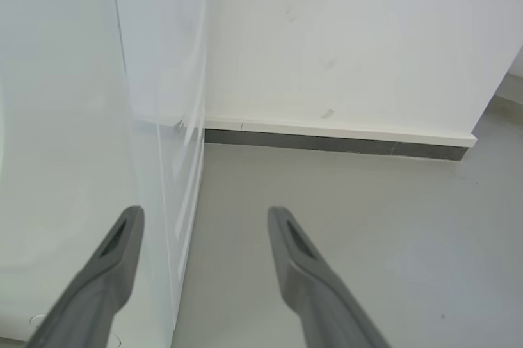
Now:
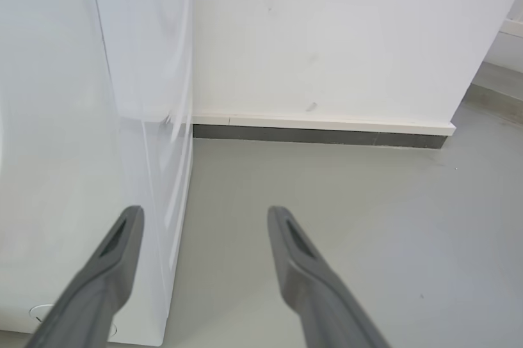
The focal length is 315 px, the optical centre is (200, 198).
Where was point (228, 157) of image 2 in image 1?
[240, 164]
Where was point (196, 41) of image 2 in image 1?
[210, 44]
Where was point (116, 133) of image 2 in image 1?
[128, 134]
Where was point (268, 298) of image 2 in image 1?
[280, 313]
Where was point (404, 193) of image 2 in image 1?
[423, 206]
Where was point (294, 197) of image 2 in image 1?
[308, 207]
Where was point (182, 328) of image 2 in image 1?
[188, 342]
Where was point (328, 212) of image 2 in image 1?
[343, 224]
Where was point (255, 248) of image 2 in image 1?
[267, 259]
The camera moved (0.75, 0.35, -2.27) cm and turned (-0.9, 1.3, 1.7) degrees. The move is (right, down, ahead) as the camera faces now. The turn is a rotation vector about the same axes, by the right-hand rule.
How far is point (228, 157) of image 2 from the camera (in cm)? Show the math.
Match in image 1: (240, 164)
Lens distortion: small
Corrected for the turn = (240, 164) rotated by (0.9, -1.3, -1.7) degrees = (232, 158)
Shift in x = 232 - 228 = 4 px, too small to triangulate
Depth ≈ 85.0 cm
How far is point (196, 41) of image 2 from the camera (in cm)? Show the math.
Match in image 1: (210, 44)
Lens distortion: small
Corrected for the turn = (210, 44) rotated by (0.9, -1.3, -1.7) degrees = (198, 38)
Shift in y = 38 - 41 = -3 px, too small to triangulate
Depth ≈ 74.9 cm
